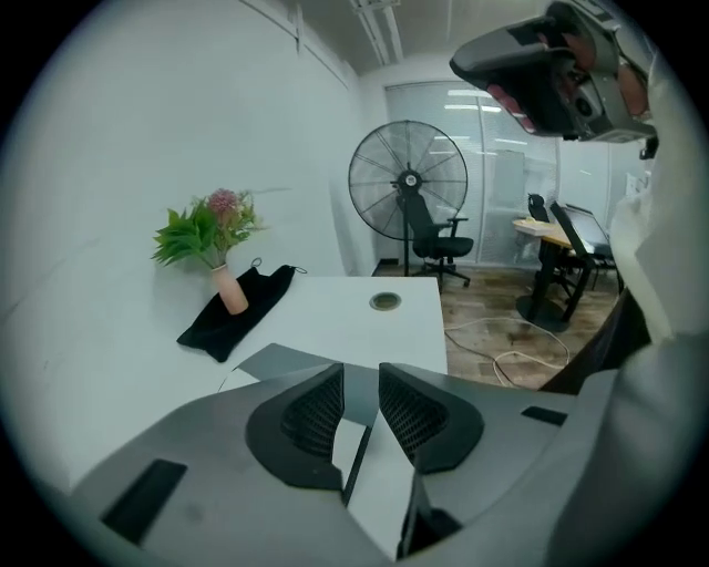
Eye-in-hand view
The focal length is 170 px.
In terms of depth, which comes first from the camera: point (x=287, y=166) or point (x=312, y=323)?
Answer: Point (x=312, y=323).
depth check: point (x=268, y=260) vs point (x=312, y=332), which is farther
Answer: Point (x=268, y=260).
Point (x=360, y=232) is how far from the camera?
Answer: 157.0 centimetres.
